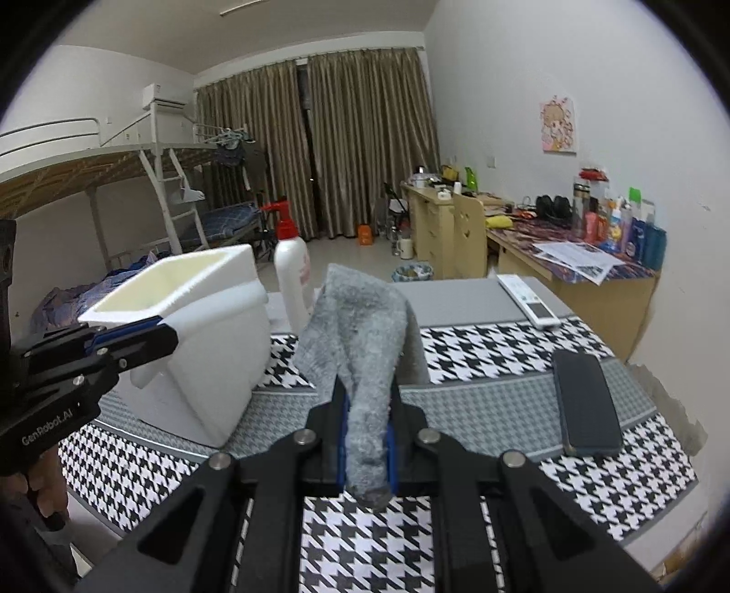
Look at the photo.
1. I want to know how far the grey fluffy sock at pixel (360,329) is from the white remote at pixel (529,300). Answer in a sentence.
The straight-line distance between the grey fluffy sock at pixel (360,329) and the white remote at pixel (529,300) is 42.0 centimetres.
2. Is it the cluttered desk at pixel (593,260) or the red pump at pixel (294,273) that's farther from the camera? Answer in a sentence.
In this photo, of the cluttered desk at pixel (593,260) and the red pump at pixel (294,273), the more distant one is the cluttered desk.
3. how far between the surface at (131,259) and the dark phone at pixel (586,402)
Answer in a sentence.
The distance of the surface at (131,259) from the dark phone at pixel (586,402) is about 306.2 centimetres.
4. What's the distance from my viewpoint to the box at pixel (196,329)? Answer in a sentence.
In this image, the depth of the box at pixel (196,329) is roughly 14.3 centimetres.
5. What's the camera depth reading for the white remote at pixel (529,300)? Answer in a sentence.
The camera sees the white remote at pixel (529,300) at a depth of 42.2 centimetres.
